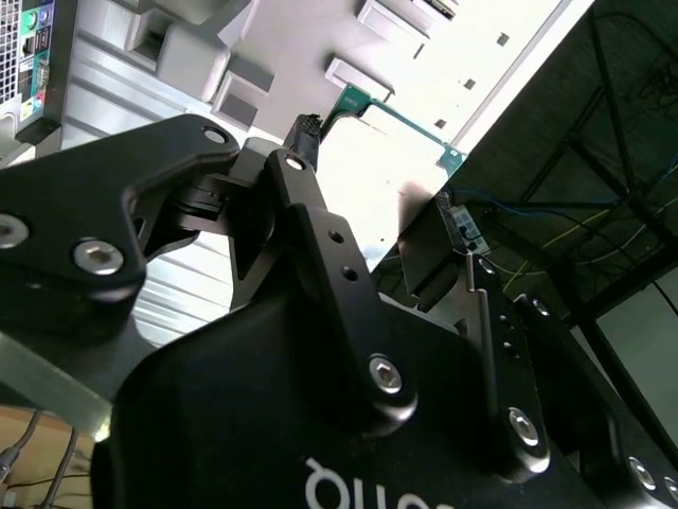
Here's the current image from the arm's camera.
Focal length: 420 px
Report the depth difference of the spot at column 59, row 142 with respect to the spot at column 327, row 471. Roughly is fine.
Around 31 centimeters.
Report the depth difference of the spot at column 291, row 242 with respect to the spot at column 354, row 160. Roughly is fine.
Around -5 centimeters.
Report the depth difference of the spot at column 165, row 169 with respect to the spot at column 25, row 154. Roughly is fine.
Around -23 centimeters.
